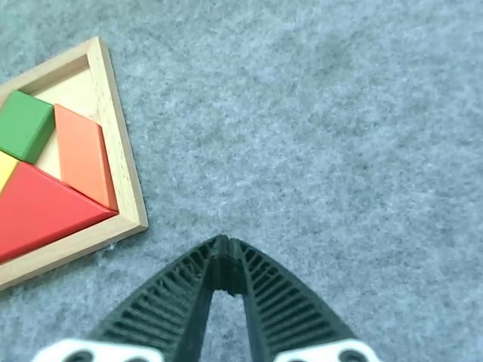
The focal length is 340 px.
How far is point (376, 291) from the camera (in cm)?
13.4
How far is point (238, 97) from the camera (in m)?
0.17
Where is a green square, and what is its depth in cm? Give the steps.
Location: (27, 124)
Edges: (9, 154), (37, 99)
Apparent size = sqrt((37 - 9)^2 + (154 - 99)^2) = 62 px
Real size ≈ 3.4 cm
Depth = focal length * real size / apparent size = 340 * 3.4 / 62 = 18.6 cm
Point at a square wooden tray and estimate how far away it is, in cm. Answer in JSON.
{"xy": [76, 79], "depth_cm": 20.3}
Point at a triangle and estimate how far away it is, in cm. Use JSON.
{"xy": [42, 210], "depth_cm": 17.4}
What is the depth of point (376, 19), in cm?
16.5
